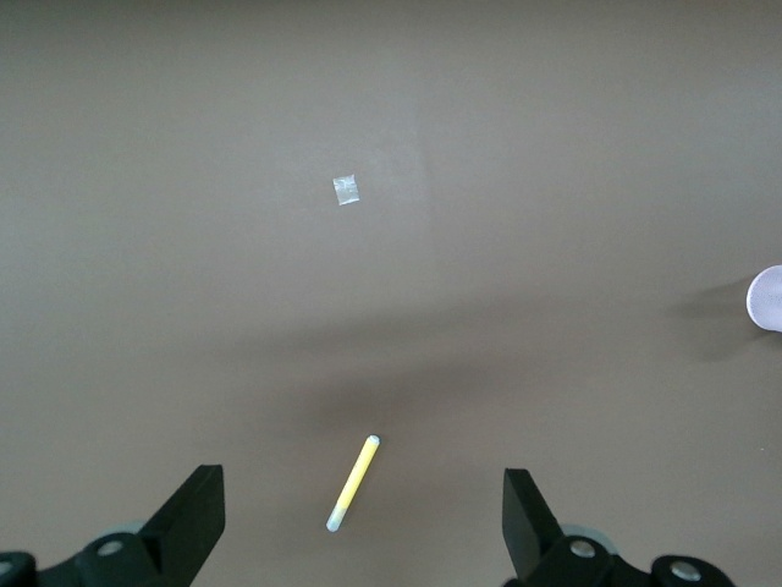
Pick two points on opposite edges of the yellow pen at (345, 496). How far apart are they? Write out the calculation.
Physical span ≈ 13.9 cm
Edge pixels: (329, 531), (376, 435)
Span in pixels = √((376 − 329)² + (531 − 435)²) = 107 px
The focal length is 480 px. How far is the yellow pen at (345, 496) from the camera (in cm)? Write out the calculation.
Distance from the camera = focal length × physical span ÷ span in pixels = 480 × 13.9 ÷ 107 = 62.4 cm
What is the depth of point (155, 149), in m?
0.53
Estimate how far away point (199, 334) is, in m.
0.56
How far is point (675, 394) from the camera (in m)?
0.59
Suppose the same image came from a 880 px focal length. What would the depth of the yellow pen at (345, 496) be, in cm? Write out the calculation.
Distance from the camera = focal length × physical span ÷ span in pixels = 880 × 13.9 ÷ 107 = 114.3 cm
